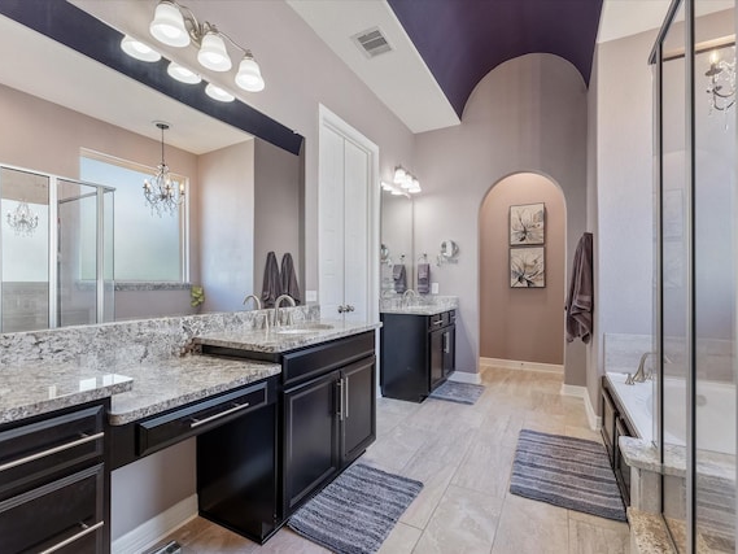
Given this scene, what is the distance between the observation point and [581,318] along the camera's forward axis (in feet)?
9.85

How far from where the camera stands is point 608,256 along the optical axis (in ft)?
8.78

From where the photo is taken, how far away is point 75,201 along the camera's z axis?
5.08 ft

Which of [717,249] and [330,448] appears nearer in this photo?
[717,249]

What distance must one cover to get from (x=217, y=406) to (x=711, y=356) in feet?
5.52

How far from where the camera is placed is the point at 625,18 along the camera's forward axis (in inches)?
95.7

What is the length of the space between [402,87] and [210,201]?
7.72 feet

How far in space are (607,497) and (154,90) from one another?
3.14 meters

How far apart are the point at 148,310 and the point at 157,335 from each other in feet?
0.41

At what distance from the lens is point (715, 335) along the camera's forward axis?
1001 millimetres

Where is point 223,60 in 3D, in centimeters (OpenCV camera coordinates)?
(-71, -107, 180)

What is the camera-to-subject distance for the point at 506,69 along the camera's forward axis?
3.96m

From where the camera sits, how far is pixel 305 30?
8.56ft

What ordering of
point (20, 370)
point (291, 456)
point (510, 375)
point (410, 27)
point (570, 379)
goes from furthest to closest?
point (510, 375) > point (570, 379) > point (410, 27) > point (291, 456) > point (20, 370)

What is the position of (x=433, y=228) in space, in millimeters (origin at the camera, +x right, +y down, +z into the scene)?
(819, -596, 4393)

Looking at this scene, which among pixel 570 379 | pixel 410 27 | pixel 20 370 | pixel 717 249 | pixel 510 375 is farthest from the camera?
pixel 510 375

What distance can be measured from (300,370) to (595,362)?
2428mm

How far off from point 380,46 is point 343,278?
75.8 inches

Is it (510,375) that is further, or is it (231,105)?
(510,375)

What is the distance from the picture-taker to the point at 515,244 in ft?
15.2

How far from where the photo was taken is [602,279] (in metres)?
2.68

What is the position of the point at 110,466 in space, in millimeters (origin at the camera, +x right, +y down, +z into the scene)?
(-779, 575, 1126)

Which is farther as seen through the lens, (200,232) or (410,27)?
(410,27)
